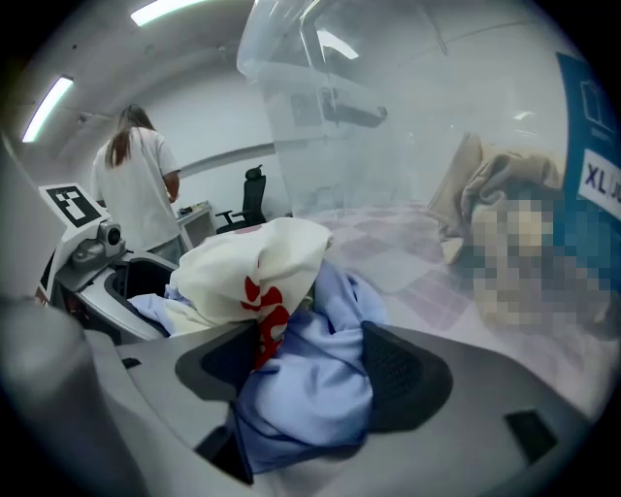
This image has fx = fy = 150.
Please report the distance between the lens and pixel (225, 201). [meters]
Pixel (225, 201) appears at a camera distance of 2.14 meters.

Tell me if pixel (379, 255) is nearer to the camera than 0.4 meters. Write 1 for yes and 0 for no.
1

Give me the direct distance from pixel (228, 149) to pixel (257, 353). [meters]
The estimated distance from pixel (257, 353) to pixel (228, 149) is 2.59 meters.

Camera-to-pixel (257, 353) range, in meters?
The range from the camera to pixel (257, 353) is 0.08 meters.

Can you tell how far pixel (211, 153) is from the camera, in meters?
The picture puts pixel (211, 153) at a depth of 1.70 meters.

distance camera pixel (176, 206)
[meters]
Looking through the camera, pixel (176, 206) is about 1.91 meters away.

